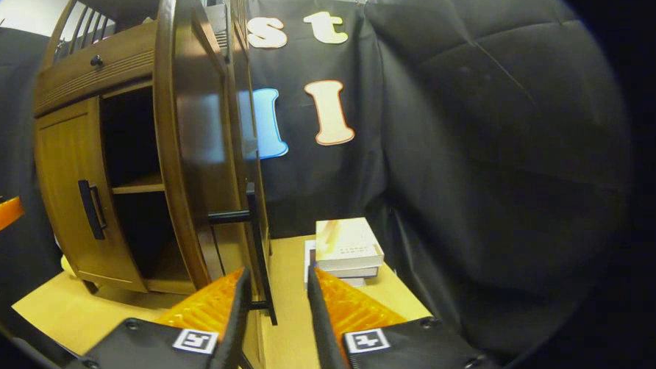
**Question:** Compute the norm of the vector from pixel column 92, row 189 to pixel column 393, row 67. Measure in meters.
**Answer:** 0.404 meters

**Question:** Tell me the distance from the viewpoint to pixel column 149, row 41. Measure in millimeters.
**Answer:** 90 millimeters

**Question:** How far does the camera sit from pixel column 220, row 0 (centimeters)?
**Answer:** 12.9 centimeters

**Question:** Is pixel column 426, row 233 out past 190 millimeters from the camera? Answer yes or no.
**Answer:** Yes

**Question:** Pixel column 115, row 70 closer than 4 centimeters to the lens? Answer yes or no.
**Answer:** No

